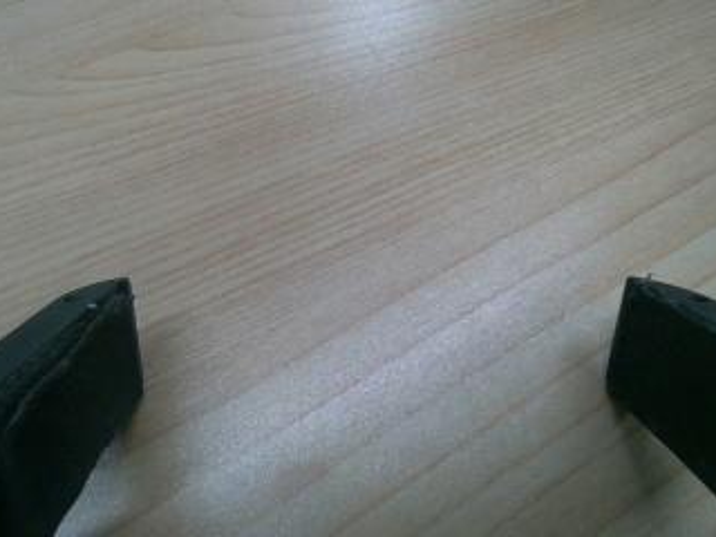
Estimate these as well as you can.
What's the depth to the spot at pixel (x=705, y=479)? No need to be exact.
8 cm
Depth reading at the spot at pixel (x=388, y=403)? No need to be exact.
10 cm
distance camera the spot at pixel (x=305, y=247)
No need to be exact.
12 cm
